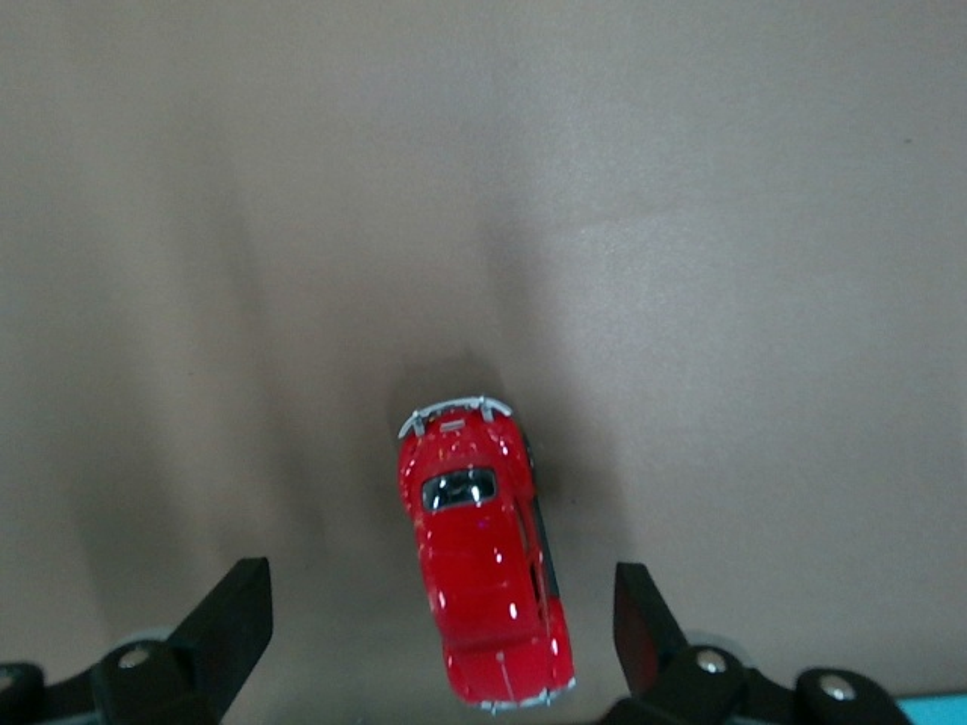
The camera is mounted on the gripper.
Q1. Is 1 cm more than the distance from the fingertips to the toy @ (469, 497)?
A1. Nope

